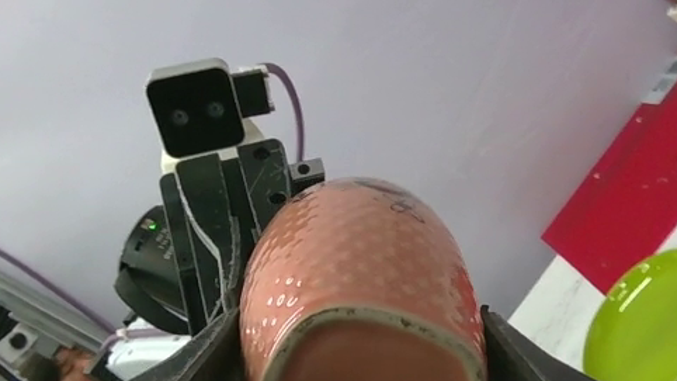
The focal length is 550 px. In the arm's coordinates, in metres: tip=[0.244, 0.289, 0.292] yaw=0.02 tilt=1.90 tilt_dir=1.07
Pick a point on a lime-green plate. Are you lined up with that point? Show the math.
Lime-green plate: pixel (658, 322)
Where the gripper would land if lowered straight down: (362, 322)
Error right in the picture ≈ 0.039 m
Error up in the picture ≈ 0.299 m
Picture right, in the arm's axes = (cos(yaw), sin(yaw)) = (cos(0.02), sin(0.02)) = (1.000, 0.020)
Picture up, in the arm's axes = (-sin(yaw), cos(yaw)) = (-0.020, 1.000)
Move = error right · picture right + error up · picture up = 0.039 · (1.000, 0.020) + 0.299 · (-0.020, 1.000) = (0.033, 0.300) m
New position = tip + move = (0.244, 0.289) + (0.033, 0.300) = (0.277, 0.589) m
Distance to move = √(0.033² + 0.300²) = 0.302 m
Lined up (within 0.02 m)? 0.302 ≥ 0.02, so no
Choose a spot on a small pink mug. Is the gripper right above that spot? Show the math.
Small pink mug: pixel (364, 342)
Where the gripper would land if lowered straight down: (362, 322)
Error right in the picture ≈ 0.010 m
Error up in the picture ≈ -0.039 m
Picture right, in the arm's axes = (cos(yaw), sin(yaw)) = (cos(0.02), sin(0.02)) = (1.000, 0.020)
Picture up, in the arm's axes = (-sin(yaw), cos(yaw)) = (-0.020, 1.000)
Move = error right · picture right + error up · picture up = 0.010 · (1.000, 0.020) + (-0.039) · (-0.020, 1.000) = (0.011, -0.039) m
New position = tip + move = (0.244, 0.289) + (0.011, -0.039) = (0.255, 0.250) m
Distance to move = √(0.011² + (-0.039)²) = 0.041 m
Lined up (within 0.02 m)? 0.041 ≥ 0.02, so no
